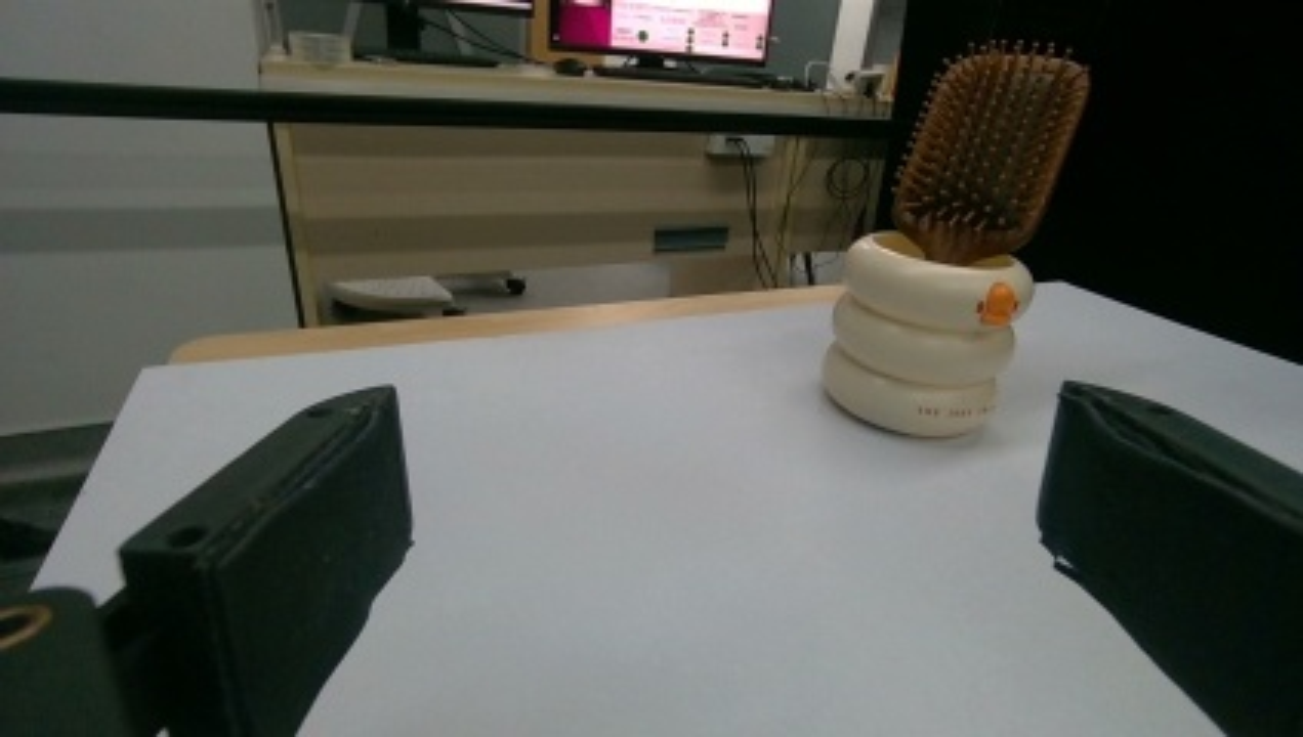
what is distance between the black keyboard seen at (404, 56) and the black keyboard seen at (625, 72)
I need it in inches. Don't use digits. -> twenty-two inches
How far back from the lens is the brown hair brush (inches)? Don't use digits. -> fifteen inches
